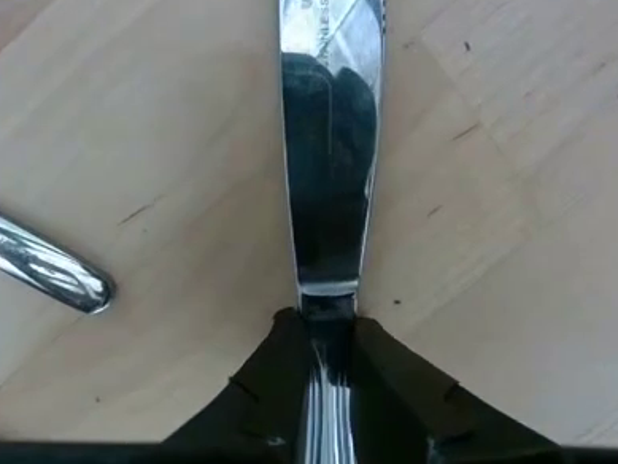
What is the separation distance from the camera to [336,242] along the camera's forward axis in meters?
0.094

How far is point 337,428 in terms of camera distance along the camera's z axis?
10.1 cm

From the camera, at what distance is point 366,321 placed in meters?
0.100

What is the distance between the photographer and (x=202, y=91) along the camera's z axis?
88 mm

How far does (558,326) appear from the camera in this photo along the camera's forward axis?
0.339 feet

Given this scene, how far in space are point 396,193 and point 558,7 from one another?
0.130 feet

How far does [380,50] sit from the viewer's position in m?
0.088

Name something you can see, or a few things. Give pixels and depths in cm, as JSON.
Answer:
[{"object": "knife", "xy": [328, 153], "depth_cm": 9.1}, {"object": "handle", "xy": [328, 301], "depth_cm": 9.7}]

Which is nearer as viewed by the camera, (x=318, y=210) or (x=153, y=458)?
(x=153, y=458)

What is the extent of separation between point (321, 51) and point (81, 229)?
0.053 meters

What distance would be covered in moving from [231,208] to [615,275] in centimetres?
7.3

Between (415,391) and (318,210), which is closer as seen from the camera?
(415,391)

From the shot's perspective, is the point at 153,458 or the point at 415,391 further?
the point at 415,391

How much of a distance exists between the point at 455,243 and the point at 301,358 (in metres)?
0.037

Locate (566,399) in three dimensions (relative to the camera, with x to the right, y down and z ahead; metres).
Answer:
(0.052, 0.034, 0.107)

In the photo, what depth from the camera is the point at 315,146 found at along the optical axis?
9.0cm

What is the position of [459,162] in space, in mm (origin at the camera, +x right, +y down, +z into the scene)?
(26, -12, 94)

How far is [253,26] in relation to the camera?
0.086 m
